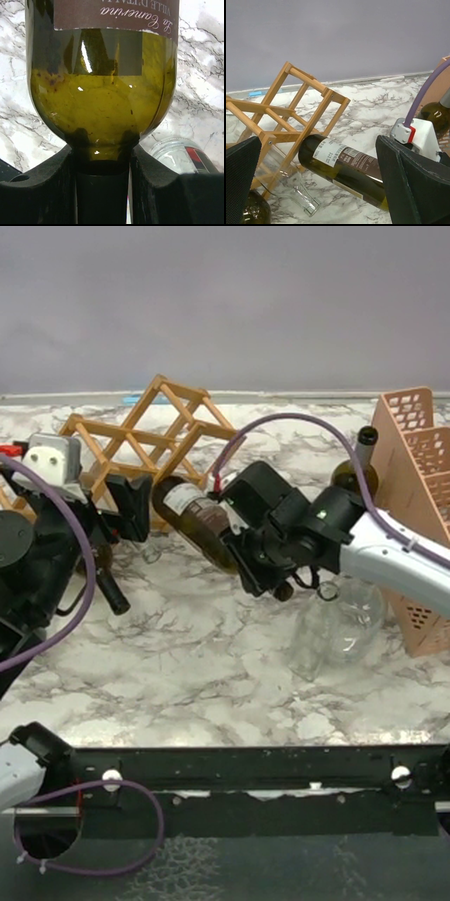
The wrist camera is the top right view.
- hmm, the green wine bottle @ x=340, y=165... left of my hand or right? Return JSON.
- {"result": "right"}
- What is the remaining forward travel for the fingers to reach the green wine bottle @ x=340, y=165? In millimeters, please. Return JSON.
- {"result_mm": 72}
